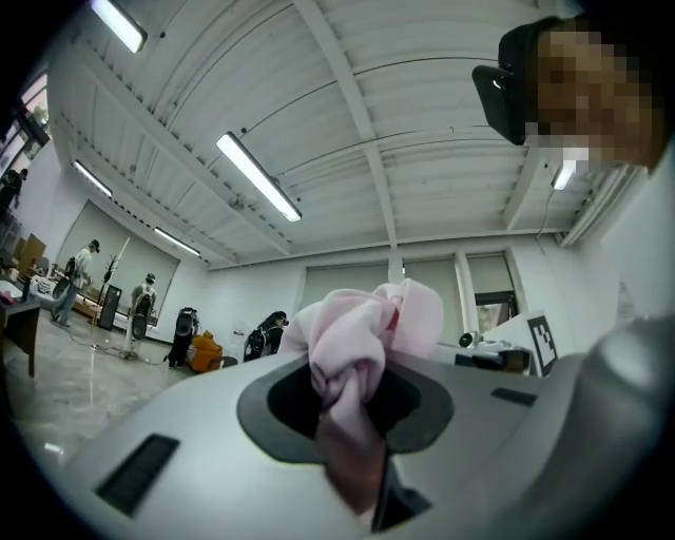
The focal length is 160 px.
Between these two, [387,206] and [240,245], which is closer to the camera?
[387,206]

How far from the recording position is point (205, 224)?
2.62 m

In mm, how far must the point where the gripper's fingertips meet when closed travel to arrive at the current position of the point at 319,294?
2733

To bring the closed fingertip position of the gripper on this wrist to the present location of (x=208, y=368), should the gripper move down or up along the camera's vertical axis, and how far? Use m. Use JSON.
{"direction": "down", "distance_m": 1.641}

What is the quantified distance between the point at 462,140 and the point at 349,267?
235.4 centimetres

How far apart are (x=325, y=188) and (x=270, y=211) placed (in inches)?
39.15

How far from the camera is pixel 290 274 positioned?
3.11 meters

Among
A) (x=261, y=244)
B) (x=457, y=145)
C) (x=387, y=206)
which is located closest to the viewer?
(x=457, y=145)

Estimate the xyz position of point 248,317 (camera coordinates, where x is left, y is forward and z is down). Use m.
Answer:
(1.932, 3.045, 1.059)

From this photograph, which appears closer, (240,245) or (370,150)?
(370,150)

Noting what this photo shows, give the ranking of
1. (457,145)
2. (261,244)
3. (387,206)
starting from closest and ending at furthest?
(457,145)
(387,206)
(261,244)

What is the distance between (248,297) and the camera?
129.52 inches

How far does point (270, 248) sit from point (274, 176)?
2.12 m

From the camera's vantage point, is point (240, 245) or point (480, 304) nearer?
point (480, 304)

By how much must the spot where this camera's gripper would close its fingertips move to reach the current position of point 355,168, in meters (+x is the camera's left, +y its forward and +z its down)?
(-0.176, 1.416, -1.130)

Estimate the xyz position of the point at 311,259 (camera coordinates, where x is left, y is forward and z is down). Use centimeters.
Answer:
(52.9, 305.8, -16.9)

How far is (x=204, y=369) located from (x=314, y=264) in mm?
2937

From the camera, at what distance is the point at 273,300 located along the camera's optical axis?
2995 mm

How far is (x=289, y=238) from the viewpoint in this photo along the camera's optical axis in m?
2.91

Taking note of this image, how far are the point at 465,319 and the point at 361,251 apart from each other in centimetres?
188.5

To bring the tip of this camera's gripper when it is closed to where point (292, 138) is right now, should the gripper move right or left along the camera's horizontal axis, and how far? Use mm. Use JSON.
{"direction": "left", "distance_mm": 455}

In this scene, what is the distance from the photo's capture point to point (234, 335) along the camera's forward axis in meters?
2.60

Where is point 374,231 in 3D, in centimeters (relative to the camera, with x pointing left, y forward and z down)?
(-58.2, 247.5, -59.8)

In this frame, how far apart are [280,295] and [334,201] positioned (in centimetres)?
204.4

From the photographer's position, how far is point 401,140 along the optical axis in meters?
1.18

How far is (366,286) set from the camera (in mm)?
2542

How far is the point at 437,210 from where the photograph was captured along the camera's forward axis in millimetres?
1871
